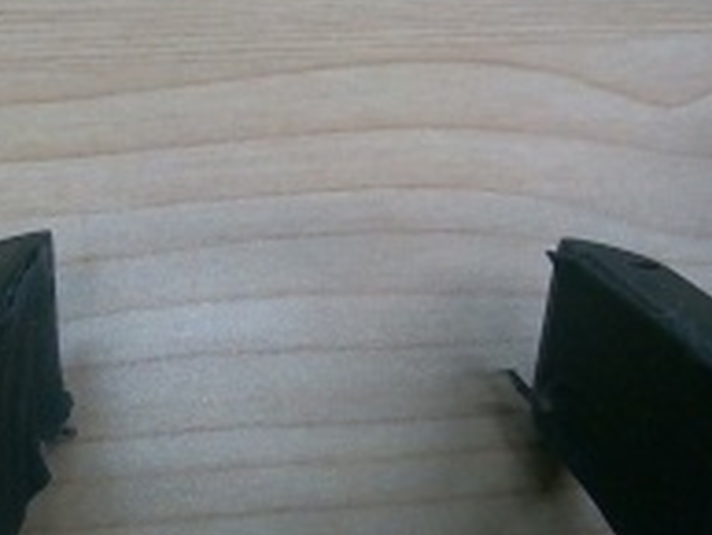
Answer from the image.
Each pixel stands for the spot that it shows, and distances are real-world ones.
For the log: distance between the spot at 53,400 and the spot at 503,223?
70 millimeters
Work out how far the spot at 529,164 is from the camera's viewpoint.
131 millimeters
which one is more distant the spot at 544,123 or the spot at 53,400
the spot at 544,123
